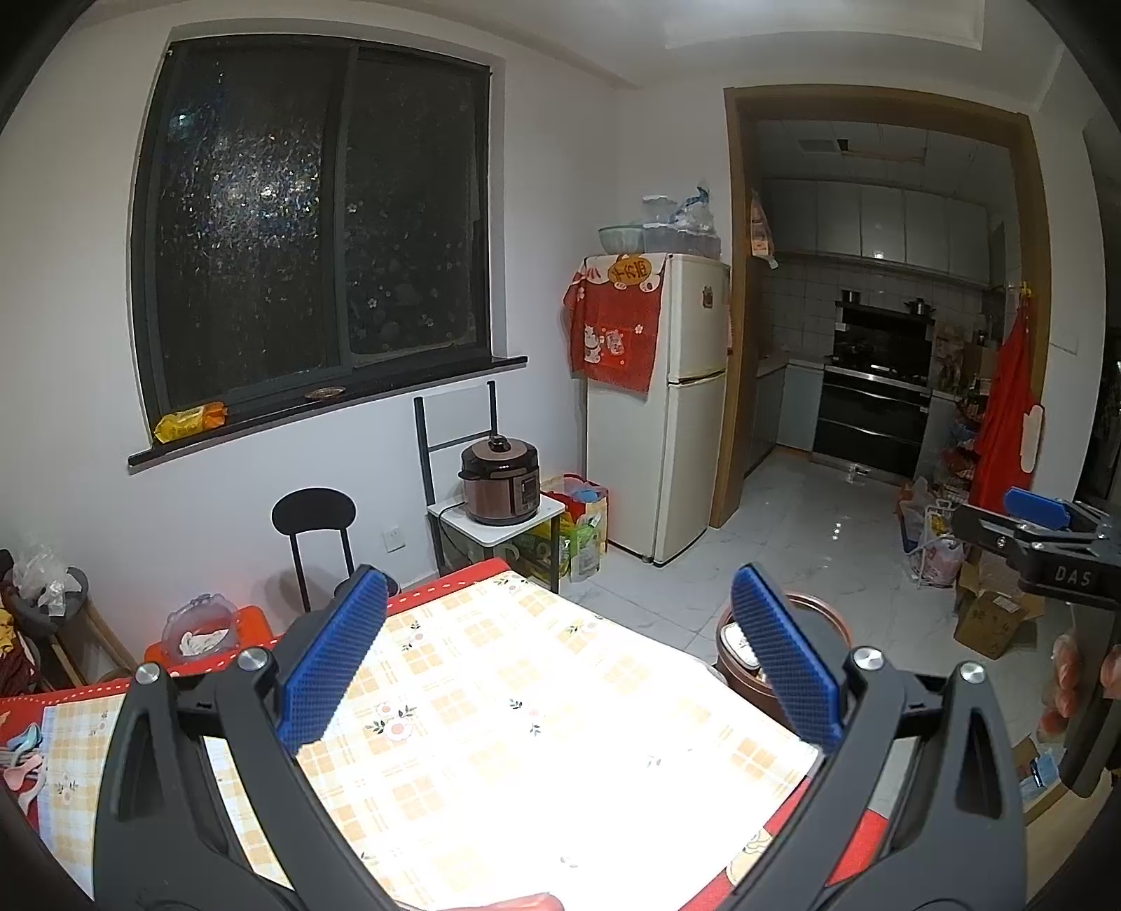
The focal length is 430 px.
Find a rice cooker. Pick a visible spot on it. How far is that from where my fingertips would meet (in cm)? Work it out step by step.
Where the fingertips would meet: at (560, 562), depth ≈ 13.1 cm
Rice cooker: at (499, 472), depth ≈ 140.8 cm
Forward = object depth - fingertip depth = 140.8 - 13.1 = 127.7 cm
Right of the fingertips ≈ -19.9 cm
Down from the fingertips ≈ 4.0 cm
Distance = √(forward² + right² + down²) = √(127.7² + (-19.9)² + 4.0²) = 129.3 cm
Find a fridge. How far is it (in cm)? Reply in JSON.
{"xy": [656, 444], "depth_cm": 177.0}
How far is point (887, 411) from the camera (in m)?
2.536
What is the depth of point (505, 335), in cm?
176.0
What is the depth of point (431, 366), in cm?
164.5
